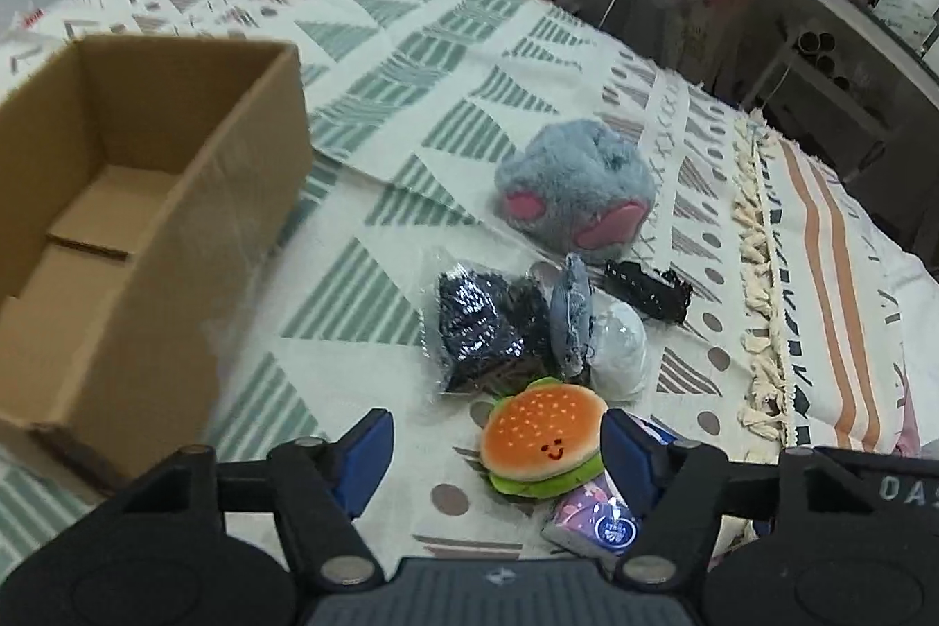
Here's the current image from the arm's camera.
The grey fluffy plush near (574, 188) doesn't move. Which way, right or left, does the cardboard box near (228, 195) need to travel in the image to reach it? right
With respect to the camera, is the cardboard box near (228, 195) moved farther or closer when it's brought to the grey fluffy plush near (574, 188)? farther
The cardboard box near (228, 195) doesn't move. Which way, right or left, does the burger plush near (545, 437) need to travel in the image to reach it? left
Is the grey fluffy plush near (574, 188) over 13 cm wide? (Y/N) N
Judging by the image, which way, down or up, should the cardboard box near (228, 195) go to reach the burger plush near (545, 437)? down
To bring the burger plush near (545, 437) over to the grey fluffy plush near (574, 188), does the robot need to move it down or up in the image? up
